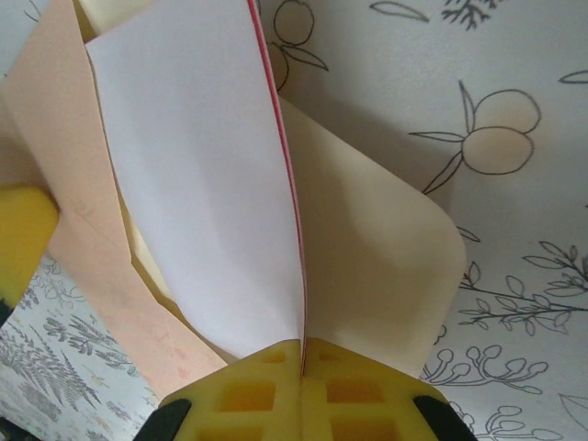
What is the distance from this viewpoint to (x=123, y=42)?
0.278 feet

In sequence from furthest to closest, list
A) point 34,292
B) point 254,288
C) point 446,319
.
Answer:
point 34,292
point 254,288
point 446,319

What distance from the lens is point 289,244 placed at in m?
0.091

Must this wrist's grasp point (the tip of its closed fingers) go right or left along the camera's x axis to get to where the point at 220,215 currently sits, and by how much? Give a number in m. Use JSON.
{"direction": "left", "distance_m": 0.022}

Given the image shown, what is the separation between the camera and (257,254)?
0.322ft

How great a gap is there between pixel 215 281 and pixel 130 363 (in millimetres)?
111

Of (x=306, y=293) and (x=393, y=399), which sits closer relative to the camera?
(x=393, y=399)

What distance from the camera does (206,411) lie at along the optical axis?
6.0 centimetres

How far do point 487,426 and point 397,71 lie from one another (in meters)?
0.093

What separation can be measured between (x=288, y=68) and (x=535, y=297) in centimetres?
6.8

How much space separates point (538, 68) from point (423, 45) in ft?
0.059

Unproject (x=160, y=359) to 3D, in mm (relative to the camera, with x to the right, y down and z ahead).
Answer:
(-62, 63, 162)

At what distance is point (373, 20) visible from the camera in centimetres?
6.2

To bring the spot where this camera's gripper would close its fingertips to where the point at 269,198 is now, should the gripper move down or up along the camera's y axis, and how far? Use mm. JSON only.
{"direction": "up", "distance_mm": 41}

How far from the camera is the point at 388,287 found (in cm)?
8.5

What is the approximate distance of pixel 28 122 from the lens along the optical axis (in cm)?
12.0

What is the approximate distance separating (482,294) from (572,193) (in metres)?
0.027

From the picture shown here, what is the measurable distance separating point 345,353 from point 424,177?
0.137 ft

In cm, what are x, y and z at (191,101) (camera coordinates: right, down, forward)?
(-2.5, -2.8, 8.4)

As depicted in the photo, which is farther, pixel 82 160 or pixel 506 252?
pixel 82 160

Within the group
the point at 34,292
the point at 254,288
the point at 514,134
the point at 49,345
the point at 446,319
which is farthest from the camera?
the point at 49,345

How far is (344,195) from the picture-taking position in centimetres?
7.9

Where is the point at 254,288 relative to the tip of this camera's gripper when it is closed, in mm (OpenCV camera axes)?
(-13, -16, 12)

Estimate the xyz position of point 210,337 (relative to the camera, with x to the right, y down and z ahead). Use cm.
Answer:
(-3.1, 4.3, 13.0)

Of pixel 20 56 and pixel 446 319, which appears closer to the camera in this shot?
pixel 446 319

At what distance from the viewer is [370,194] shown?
0.250 feet

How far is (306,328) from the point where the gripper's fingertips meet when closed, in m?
0.011
